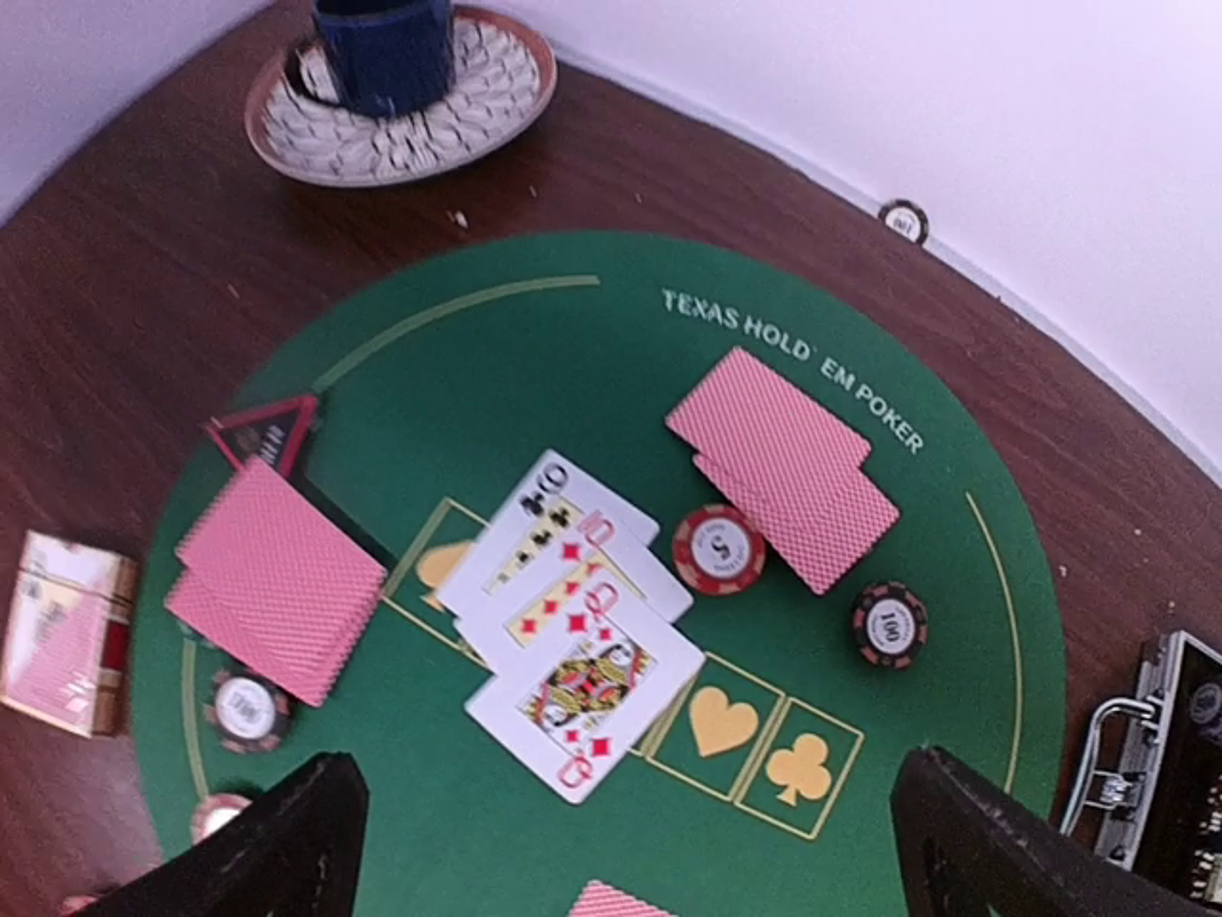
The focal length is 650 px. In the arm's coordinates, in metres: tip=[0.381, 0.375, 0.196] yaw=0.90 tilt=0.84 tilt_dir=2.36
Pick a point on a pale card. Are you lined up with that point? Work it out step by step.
Pale card: pixel (579, 698)
Where the gripper would land if it went straight down: (583, 755)
Gap right in the image ≈ -0.001 m
Gap up in the image ≈ 0.024 m
Image right, in the arm's axes = (cos(yaw), sin(yaw)) = (cos(0.90), sin(0.90)) = (0.622, 0.783)
Image up, in the arm's axes = (-sin(yaw), cos(yaw)) = (-0.783, 0.622)
Move = gap right * image right + gap up * image up = -0.001 * (0.622, 0.783) + 0.024 * (-0.783, 0.622) = (-0.019, 0.014) m
New position = tip + move = (0.381, 0.375) + (-0.019, 0.014) = (0.362, 0.389) m
Distance to move = sqrt((-0.019)^2 + 0.014^2) = 0.024 m
Lined up (within 0.02 m)? 0.024 >= 0.02, so no
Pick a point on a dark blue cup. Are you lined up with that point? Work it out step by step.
Dark blue cup: pixel (388, 48)
Where the gripper would land if it went straight down: (583, 755)
Gap right in the image ≈ -0.124 m
Gap up in the image ≈ 0.360 m
Image right, in the arm's axes = (cos(yaw), sin(yaw)) = (cos(0.90), sin(0.90)) = (0.622, 0.783)
Image up, in the arm's axes = (-sin(yaw), cos(yaw)) = (-0.783, 0.622)
Move = gap right * image right + gap up * image up = -0.124 * (0.622, 0.783) + 0.360 * (-0.783, 0.622) = (-0.359, 0.127) m
New position = tip + move = (0.381, 0.375) + (-0.359, 0.127) = (0.022, 0.502) m
Distance to move = sqrt((-0.359)^2 + 0.127^2) = 0.381 m
Lined up (within 0.02 m)? 0.381 >= 0.02, so no
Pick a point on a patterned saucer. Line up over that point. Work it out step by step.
Patterned saucer: pixel (325, 144)
Where the gripper would land if it went straight down: (583, 755)
Gap right in the image ≈ -0.174 m
Gap up in the image ≈ 0.347 m
Image right, in the arm's axes = (cos(yaw), sin(yaw)) = (cos(0.90), sin(0.90)) = (0.622, 0.783)
Image up, in the arm's axes = (-sin(yaw), cos(yaw)) = (-0.783, 0.622)
Move = gap right * image right + gap up * image up = -0.174 * (0.622, 0.783) + 0.347 * (-0.783, 0.622) = (-0.380, 0.080) m
New position = tip + move = (0.381, 0.375) + (-0.380, 0.080) = (0.001, 0.455) m
Distance to move = sqrt((-0.380)^2 + 0.080^2) = 0.388 m
Already lined up (within 0.02 m)? 0.388 >= 0.02, so no
